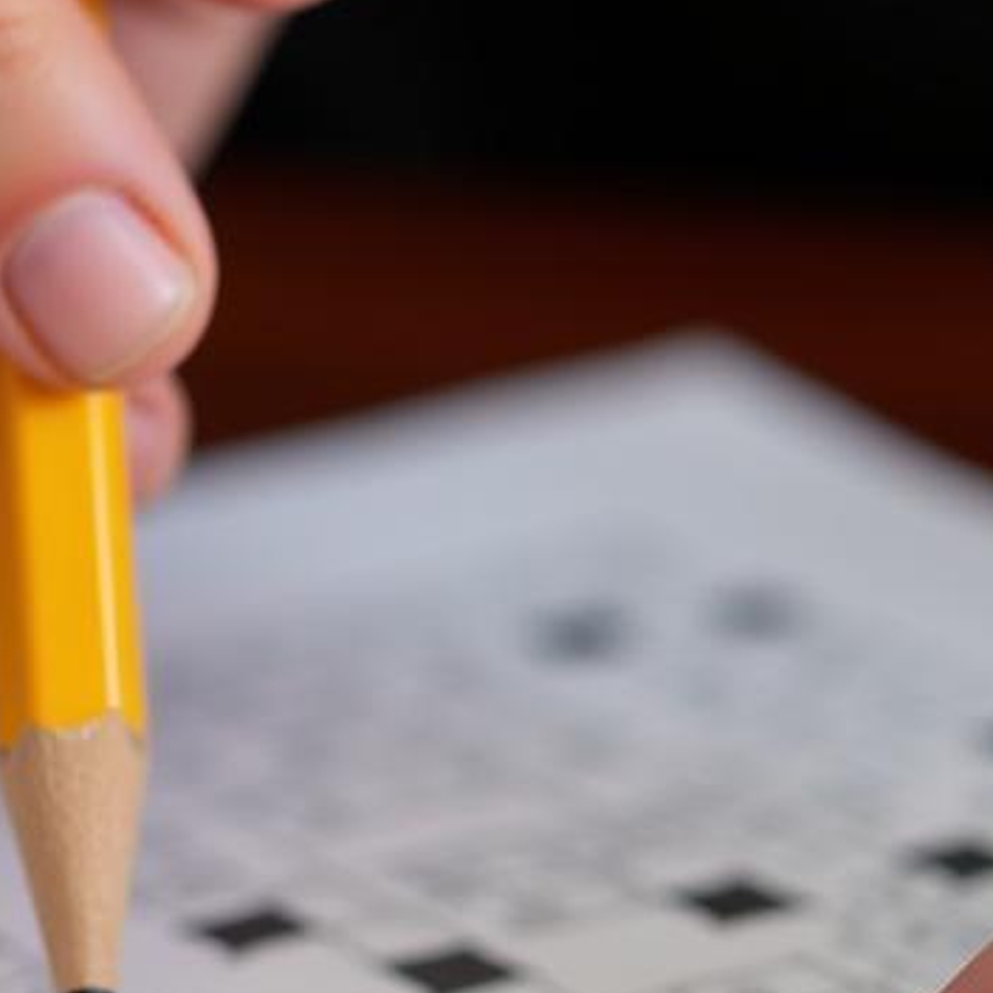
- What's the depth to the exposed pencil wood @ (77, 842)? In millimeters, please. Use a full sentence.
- From the viewpoint of this photo, the exposed pencil wood @ (77, 842) is 271 mm away.
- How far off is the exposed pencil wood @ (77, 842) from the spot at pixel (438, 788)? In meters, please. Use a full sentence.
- The estimated distance from the exposed pencil wood @ (77, 842) to the spot at pixel (438, 788) is 0.047 m.
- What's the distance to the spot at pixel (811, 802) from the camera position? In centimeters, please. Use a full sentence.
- Seen from the camera, the spot at pixel (811, 802) lies at a depth of 30.8 cm.
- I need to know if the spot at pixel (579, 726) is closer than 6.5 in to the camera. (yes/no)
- no
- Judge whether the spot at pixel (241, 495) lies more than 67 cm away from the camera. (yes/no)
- no
